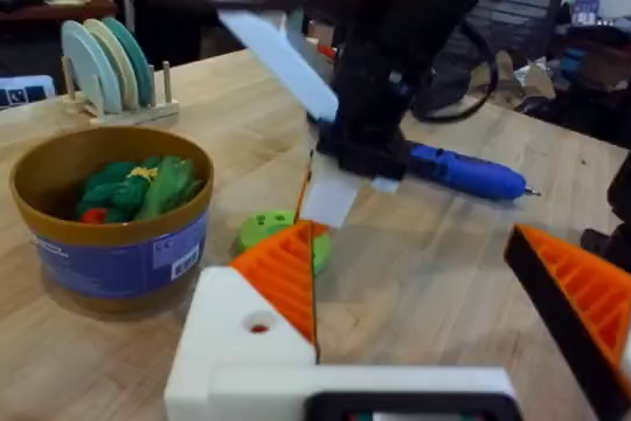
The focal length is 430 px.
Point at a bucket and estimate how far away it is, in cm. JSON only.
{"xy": [118, 264], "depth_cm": 28.6}
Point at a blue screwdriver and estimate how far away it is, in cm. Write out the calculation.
Pixel: (469, 174)
Opposite edges: (468, 193), (477, 160)
Size in pixels = sqrt((477 - 468)^2 + (193 - 160)^2) = 34 px
Physical size ≈ 4.6 cm
Depth = focal length * physical size / size in pixels = 430 * 4.6 / 34 = 58.2 cm
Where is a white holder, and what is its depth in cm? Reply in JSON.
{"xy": [165, 109], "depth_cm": 60.1}
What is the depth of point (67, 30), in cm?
50.6
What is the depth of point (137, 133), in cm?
37.1
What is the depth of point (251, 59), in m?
0.874
